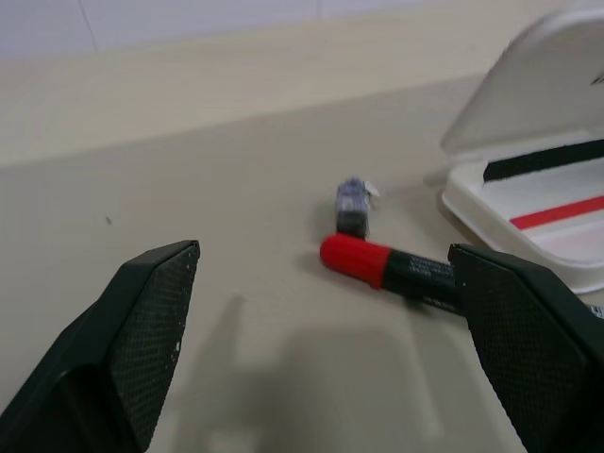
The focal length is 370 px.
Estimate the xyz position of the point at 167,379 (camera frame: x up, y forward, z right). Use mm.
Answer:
(-32, 78, -28)

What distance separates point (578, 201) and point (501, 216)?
4.7 cm

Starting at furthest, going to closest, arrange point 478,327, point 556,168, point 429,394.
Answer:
point 556,168, point 429,394, point 478,327

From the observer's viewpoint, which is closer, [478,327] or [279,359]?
[478,327]

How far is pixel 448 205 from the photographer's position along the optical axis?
18.4 cm

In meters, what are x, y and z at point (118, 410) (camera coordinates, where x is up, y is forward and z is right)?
(-0.030, 0.060, -0.030)

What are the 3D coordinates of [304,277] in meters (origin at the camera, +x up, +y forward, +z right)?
(-0.021, 0.160, 0.001)

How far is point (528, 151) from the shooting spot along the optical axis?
7.16 inches

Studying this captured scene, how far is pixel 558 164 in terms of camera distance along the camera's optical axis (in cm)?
19.0

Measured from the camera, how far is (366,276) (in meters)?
0.153

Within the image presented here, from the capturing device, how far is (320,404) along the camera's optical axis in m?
0.118

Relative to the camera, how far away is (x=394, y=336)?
5.48 inches

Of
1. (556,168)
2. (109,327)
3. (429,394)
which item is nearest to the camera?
(109,327)

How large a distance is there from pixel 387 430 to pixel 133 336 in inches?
3.30

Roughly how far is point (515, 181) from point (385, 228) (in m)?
0.072

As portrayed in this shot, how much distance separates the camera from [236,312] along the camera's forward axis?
0.146m

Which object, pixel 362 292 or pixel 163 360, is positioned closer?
pixel 163 360

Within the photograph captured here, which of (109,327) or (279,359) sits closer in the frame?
(109,327)

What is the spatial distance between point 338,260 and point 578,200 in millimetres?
120

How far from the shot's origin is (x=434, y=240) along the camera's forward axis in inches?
6.87

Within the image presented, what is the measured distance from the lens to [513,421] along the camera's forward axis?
0.072 metres

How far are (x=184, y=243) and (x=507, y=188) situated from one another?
0.159 meters
